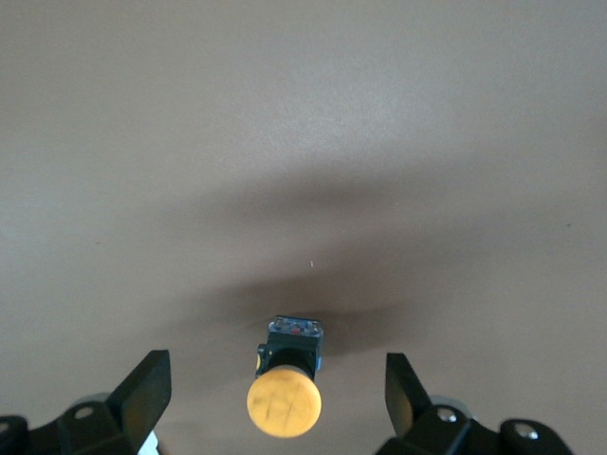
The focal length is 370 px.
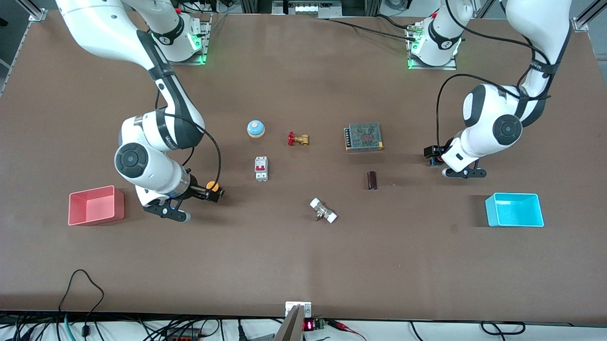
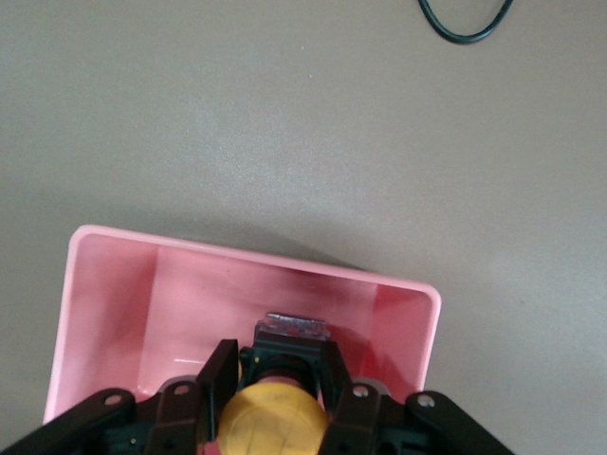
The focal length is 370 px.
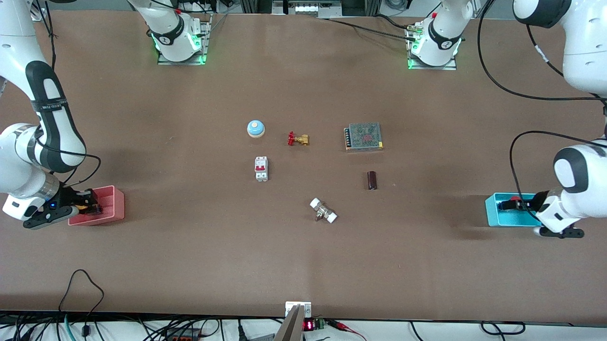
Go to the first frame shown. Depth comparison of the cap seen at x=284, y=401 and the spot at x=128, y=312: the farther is the spot at x=128, y=312.
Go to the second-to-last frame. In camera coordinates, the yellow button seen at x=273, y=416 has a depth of 12.1 cm.
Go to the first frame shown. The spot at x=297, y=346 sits 22.6 cm from the camera.
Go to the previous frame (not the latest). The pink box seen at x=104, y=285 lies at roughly 15.9 cm from the camera.
